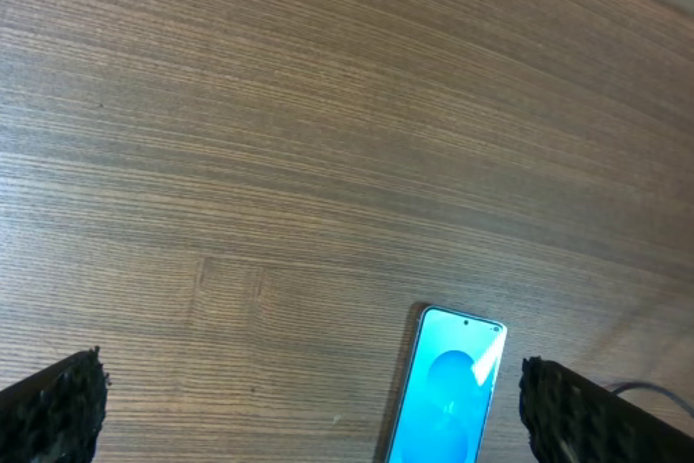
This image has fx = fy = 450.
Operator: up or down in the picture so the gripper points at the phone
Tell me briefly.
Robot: It has to go down to point at the phone.
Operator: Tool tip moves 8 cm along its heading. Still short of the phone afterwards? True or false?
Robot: true
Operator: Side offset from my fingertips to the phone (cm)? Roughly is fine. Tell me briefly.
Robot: Roughly 9 cm right for the phone.
